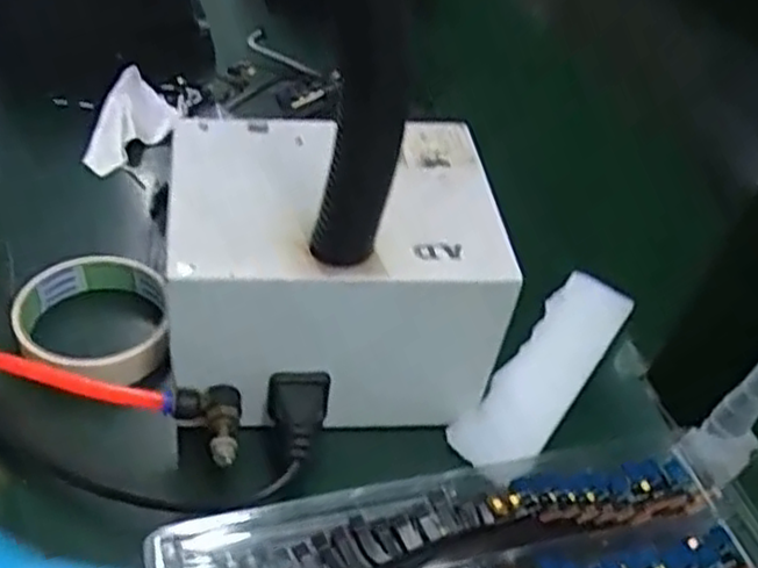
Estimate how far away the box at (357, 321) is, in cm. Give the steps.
Edge pixels: (166, 273), (521, 273)
Physical size: about 18.3 cm
Size in pixels = 521 - 166 = 355 px
Focal length: about 810 px
Depth = focal length * physical size / size in pixels = 810 * 18.3 / 355 = 41.8 cm
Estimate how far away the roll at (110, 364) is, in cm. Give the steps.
Edge pixels: (10, 320), (167, 321)
Physical size: about 8.6 cm
Size in pixels = sqrt((167 - 10)^2 + (321 - 320)^2) = 157 px
Depth = focal length * physical size / size in pixels = 810 * 8.6 / 157 = 44.4 cm
